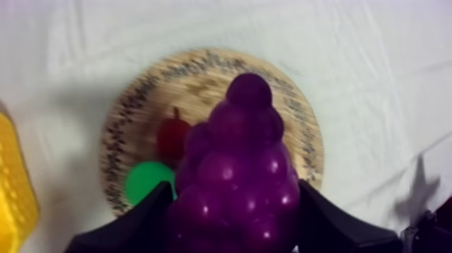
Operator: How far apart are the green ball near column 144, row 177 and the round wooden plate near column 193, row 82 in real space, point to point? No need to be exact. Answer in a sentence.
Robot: The straight-line distance between the green ball near column 144, row 177 and the round wooden plate near column 193, row 82 is 142 mm.
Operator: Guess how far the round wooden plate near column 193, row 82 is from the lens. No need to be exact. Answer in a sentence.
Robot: Looking through the camera, the round wooden plate near column 193, row 82 is about 348 mm away.
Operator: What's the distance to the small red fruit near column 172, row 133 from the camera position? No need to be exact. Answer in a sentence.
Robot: The distance between the camera and the small red fruit near column 172, row 133 comes out to 310 mm.
